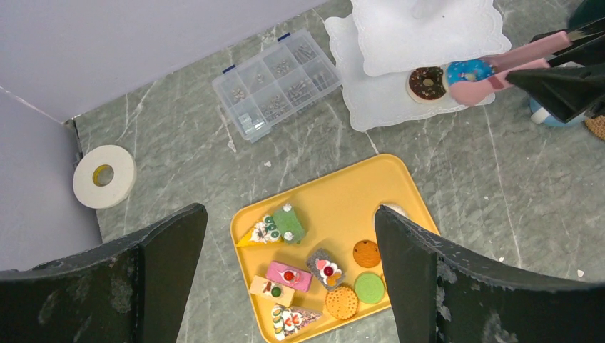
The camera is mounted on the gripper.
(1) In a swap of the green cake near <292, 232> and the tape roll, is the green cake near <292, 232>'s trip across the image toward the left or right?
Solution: left
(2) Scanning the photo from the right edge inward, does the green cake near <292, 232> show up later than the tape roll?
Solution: no
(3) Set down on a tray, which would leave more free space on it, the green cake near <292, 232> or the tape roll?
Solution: the green cake
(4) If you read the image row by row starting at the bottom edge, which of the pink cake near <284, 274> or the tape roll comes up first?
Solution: the pink cake
